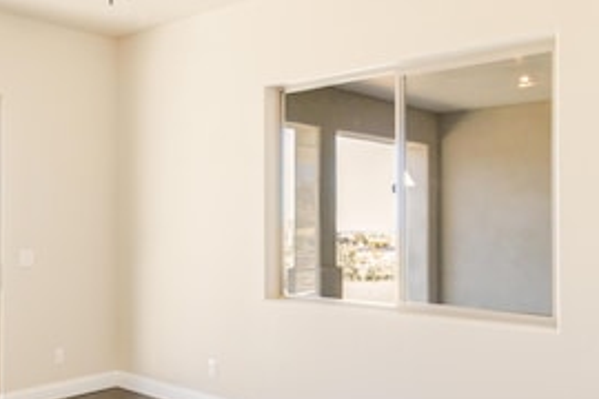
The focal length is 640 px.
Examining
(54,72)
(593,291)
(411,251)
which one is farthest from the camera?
(54,72)

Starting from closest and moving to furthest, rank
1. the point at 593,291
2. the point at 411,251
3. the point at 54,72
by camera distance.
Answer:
the point at 593,291 → the point at 411,251 → the point at 54,72

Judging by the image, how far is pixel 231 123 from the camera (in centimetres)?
480

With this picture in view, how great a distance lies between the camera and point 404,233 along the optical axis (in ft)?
13.8

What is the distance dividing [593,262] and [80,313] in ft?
11.7

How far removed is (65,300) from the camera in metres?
4.93

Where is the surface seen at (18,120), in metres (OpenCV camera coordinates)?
(-2.16, -0.62, 4.65)

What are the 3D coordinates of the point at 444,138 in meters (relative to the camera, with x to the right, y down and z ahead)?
(0.80, -0.35, 4.21)

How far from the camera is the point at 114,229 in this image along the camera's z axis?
17.7 feet

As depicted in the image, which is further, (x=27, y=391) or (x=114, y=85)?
(x=114, y=85)

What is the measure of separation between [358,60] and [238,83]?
0.95 metres

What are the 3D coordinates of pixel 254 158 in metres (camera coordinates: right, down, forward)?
(-0.36, -0.29, 4.69)

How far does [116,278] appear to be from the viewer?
5.37m

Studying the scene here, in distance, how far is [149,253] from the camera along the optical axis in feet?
17.1

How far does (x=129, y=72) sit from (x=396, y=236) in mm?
2677

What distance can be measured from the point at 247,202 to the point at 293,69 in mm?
970

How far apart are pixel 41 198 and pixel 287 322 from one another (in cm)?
214

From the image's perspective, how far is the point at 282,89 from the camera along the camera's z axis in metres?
4.73

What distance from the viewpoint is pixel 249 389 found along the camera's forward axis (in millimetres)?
4579

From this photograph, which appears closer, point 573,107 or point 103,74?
point 573,107

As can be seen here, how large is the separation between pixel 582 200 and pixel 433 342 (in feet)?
3.44

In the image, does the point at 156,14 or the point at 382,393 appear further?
the point at 156,14

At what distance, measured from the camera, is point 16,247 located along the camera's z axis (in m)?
4.58
